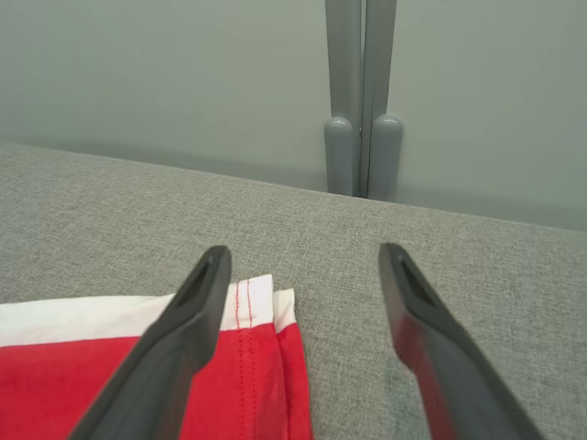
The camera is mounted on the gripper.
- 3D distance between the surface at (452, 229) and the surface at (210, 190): 14.7 cm
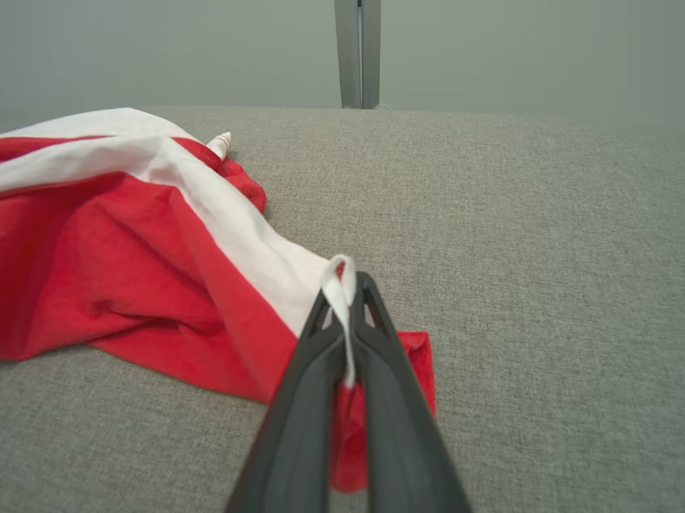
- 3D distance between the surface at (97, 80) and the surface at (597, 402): 86.3 cm
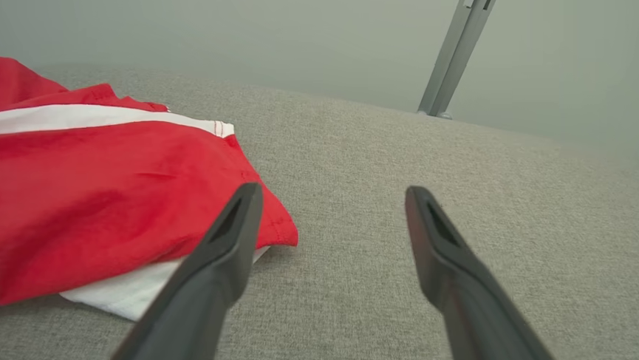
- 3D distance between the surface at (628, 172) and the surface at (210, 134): 48.4 cm
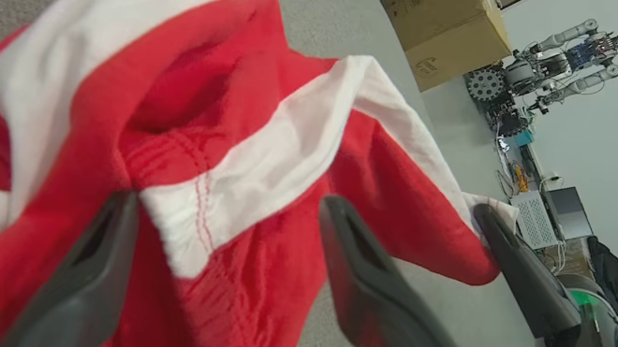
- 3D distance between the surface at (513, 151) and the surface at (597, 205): 53.8 cm
